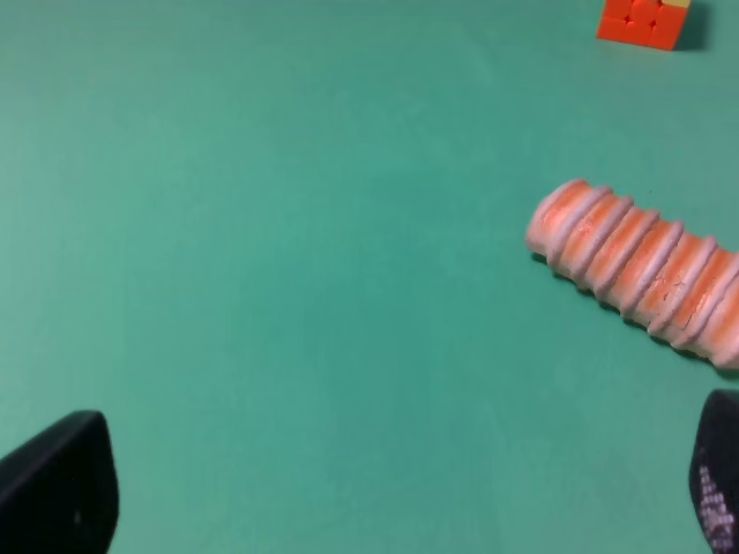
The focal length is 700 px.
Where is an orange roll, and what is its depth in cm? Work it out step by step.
Position in the image: (671, 282)
Edge pixels: (623, 317), (669, 222)
Apparent span = √((669 − 623)² + (317 − 222)²) = 106 px
Real span ≈ 5.6 cm
Depth = focal length × real span / apparent span = 700 × 5.6 / 106 = 37.0 cm
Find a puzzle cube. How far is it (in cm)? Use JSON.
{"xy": [650, 23], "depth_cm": 50.3}
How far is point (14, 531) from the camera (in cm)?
8.3
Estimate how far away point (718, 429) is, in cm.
10.1
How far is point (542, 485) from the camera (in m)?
0.345
